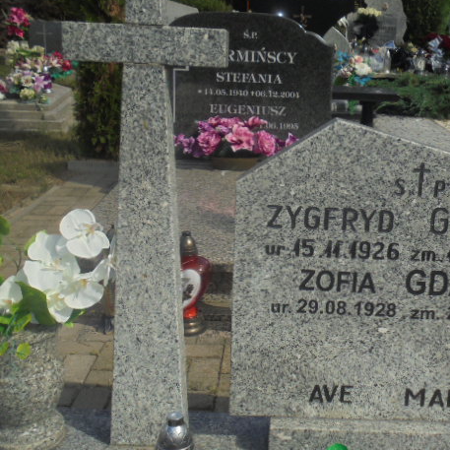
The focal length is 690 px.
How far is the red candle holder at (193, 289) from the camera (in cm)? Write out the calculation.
Edges: (189, 231), (194, 335)
Actual size ≈ 38.3 cm
Size in the image = √((194 − 189)² + (335 − 231)²) = 104 px
Depth = focal length × actual size ÷ size in the image = 690 × 38.3 ÷ 104 = 254.1 cm
